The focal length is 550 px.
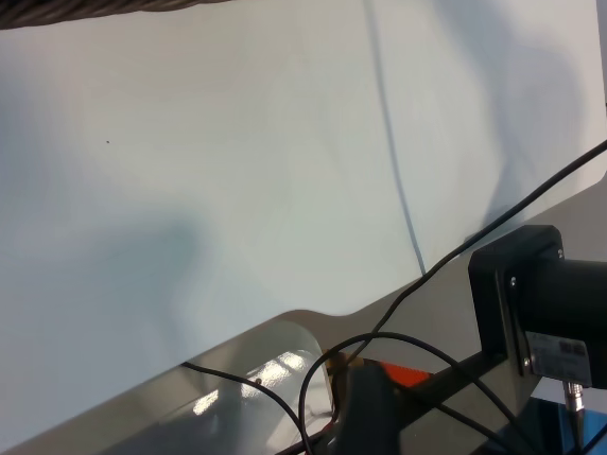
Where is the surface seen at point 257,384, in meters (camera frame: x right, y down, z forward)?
(-0.035, 0.119, 0.423)

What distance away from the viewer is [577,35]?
1.623 feet

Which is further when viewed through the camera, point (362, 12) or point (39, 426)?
point (362, 12)

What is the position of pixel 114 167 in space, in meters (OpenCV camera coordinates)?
(-0.088, -0.028, 0.255)

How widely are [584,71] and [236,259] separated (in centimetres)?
39.2

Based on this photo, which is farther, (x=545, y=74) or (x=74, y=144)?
(x=545, y=74)

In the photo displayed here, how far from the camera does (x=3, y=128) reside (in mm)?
227

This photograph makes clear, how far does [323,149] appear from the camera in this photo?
329 mm

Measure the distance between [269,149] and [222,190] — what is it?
37mm

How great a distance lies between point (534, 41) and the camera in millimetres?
454

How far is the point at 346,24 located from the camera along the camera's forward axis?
0.33 metres

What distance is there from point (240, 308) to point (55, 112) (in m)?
0.13

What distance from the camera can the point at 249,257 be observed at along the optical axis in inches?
11.92

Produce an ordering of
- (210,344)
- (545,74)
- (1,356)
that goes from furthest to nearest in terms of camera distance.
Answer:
(545,74) → (210,344) → (1,356)

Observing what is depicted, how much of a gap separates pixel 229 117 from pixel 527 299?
0.762 ft

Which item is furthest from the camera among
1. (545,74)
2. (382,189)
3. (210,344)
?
(545,74)

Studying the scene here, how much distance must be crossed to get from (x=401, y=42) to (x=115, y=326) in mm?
248

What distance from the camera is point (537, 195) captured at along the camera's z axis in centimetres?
45.8

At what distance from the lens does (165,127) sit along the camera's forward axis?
0.27 metres

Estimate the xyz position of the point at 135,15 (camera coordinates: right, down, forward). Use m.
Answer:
(-0.078, -0.099, 0.255)

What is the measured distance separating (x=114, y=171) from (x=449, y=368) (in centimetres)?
26.2

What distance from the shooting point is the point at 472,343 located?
16.84 inches

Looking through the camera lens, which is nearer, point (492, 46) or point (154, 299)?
point (154, 299)
